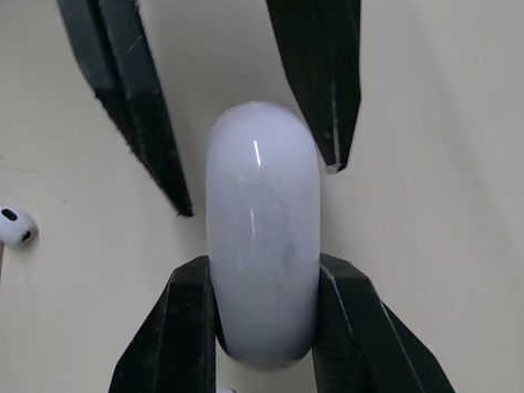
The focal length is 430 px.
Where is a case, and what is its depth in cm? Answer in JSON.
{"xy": [264, 233], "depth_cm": 7.4}
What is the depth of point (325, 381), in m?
0.08
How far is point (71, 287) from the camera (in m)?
0.17
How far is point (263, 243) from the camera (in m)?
0.07
